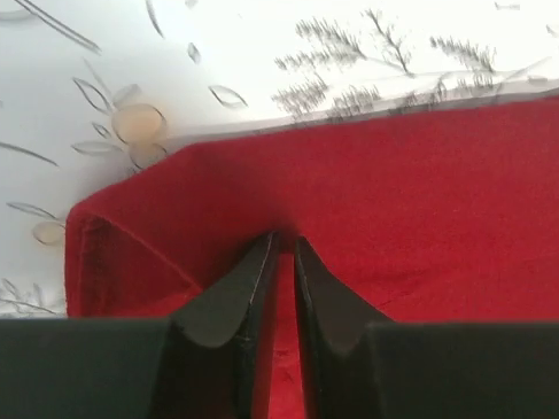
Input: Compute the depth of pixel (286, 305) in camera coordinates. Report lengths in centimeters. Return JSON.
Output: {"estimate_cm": 16.6}
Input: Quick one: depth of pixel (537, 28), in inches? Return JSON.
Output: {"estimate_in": 5.1}
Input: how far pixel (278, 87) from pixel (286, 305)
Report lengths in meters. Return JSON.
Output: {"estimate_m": 0.082}
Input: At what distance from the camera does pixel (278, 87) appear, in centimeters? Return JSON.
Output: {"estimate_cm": 12.0}
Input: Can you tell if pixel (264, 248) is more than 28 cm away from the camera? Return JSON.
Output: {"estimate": false}
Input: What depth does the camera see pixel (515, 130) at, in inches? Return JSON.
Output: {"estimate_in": 5.9}
